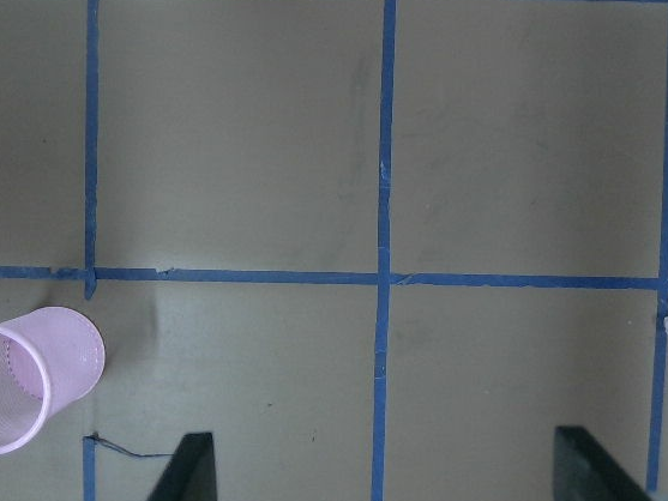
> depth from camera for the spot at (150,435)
47.9 cm
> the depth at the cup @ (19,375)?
46.8 cm
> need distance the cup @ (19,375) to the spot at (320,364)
25.1 cm
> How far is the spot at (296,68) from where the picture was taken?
45.8 cm
